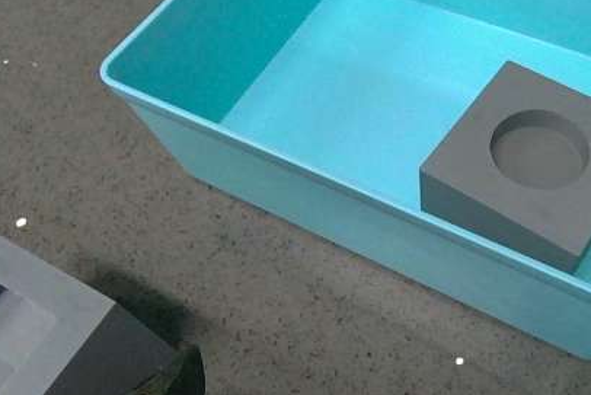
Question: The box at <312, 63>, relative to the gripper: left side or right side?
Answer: left

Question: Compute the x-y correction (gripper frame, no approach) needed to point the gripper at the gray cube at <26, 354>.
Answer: left by 17.4 cm and down by 11.4 cm

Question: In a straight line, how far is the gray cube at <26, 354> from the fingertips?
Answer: about 24.4 cm

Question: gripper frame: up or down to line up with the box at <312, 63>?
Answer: down

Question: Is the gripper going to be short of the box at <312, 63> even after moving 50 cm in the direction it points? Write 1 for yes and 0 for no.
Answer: 0

